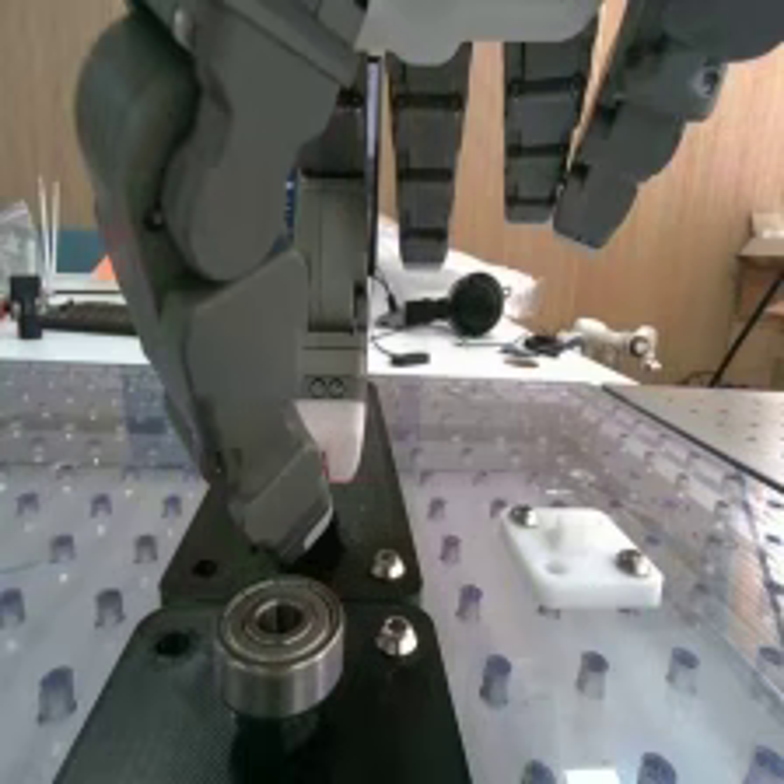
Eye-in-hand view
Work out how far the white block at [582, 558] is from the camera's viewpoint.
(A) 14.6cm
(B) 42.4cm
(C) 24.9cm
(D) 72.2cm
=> A
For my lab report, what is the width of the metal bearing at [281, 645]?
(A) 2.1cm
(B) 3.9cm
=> A
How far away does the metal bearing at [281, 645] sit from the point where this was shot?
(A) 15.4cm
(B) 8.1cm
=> B
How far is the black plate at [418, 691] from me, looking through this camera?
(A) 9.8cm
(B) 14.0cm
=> A
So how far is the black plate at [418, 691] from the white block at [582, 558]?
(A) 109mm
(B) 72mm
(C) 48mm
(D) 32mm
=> B
